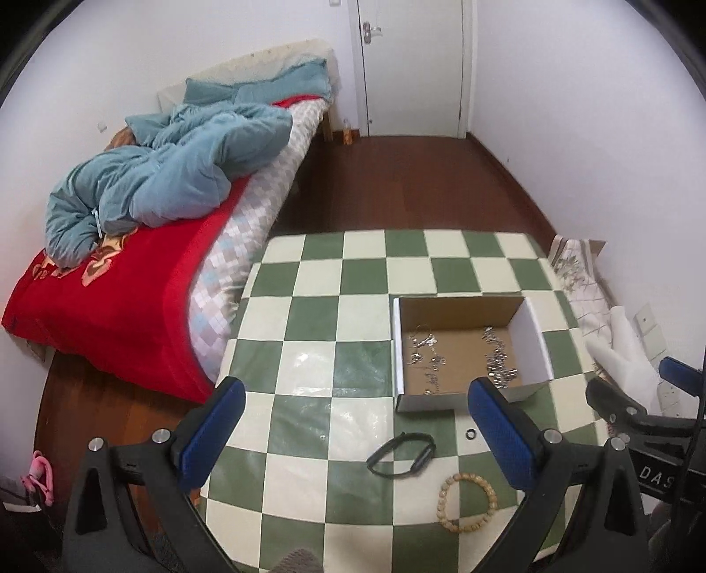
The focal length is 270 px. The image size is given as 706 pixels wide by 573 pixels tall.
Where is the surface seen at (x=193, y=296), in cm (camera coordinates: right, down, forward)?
(-28.1, -0.5, 41.1)

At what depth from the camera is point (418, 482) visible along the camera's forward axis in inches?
9.83

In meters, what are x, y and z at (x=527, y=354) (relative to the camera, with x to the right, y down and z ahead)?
(0.225, 0.071, 0.295)

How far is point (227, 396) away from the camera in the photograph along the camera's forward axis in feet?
0.300

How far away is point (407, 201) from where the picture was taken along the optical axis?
4.445ft

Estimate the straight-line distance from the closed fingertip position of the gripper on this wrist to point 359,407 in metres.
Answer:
0.208

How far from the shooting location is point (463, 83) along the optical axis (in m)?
1.549

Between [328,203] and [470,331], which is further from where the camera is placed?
[328,203]

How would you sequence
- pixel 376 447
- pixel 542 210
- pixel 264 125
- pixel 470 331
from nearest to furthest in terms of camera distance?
pixel 376 447
pixel 470 331
pixel 264 125
pixel 542 210

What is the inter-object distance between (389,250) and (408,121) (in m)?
2.057

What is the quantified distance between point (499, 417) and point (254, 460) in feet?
1.004

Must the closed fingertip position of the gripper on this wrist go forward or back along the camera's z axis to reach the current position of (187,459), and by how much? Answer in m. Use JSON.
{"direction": "back", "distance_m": 0.072}

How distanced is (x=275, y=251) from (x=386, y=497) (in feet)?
1.473

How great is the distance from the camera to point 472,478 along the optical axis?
0.784ft

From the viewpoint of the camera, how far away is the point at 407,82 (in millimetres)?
1607

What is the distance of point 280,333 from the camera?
0.387 metres

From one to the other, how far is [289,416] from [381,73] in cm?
229.8

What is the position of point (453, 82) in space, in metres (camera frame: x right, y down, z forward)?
(0.797, -1.752, 1.549)

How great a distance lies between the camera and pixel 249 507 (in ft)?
0.772

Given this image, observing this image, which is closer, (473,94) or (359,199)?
(359,199)

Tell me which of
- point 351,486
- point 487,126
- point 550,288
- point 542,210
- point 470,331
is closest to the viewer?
point 351,486

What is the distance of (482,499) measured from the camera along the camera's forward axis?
22.4 centimetres

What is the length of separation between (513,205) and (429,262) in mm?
1282

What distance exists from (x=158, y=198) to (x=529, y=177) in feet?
5.504

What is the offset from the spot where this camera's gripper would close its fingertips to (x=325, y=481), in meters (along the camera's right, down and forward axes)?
(-0.033, 0.175, 0.128)

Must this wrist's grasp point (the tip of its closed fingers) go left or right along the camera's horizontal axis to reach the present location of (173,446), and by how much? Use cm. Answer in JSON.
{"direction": "left", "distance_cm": 5.5}

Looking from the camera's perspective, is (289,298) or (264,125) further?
(264,125)
